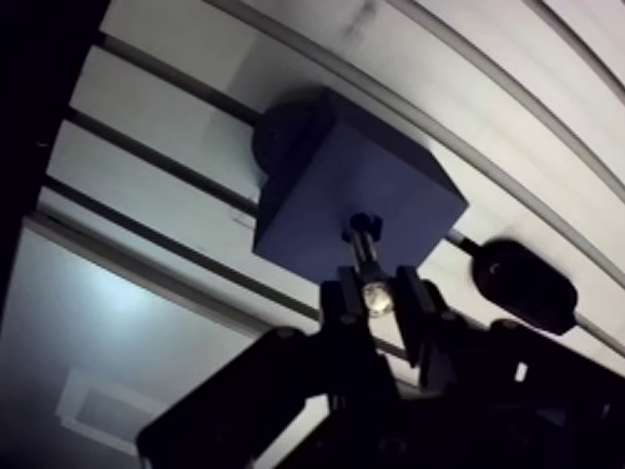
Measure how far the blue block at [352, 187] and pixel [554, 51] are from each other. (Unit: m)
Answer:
It comes to 0.160 m.
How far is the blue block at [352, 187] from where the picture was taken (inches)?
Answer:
Estimated at 8.2 in.
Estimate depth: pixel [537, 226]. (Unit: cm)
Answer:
It's about 30.4 cm away.
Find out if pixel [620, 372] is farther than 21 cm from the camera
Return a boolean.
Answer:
true
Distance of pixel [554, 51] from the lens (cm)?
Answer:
Close to 24.5 cm.
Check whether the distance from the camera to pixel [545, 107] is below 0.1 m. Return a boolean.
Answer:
false
